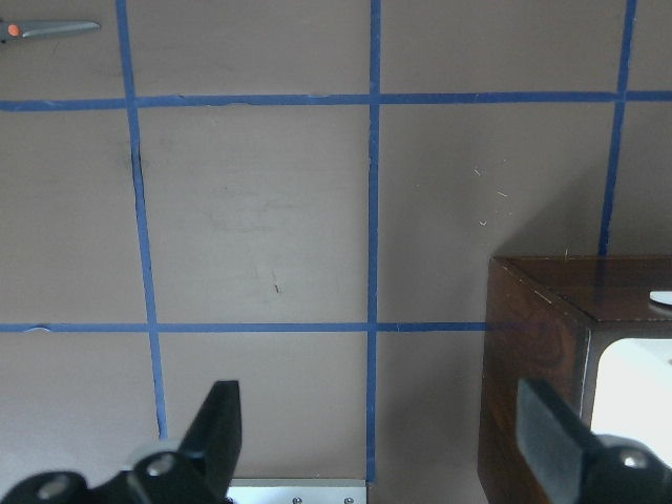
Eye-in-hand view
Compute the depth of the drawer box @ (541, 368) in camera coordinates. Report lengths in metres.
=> about 0.400 m
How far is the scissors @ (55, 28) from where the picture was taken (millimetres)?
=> about 471 mm
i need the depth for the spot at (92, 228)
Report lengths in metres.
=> about 0.504 m
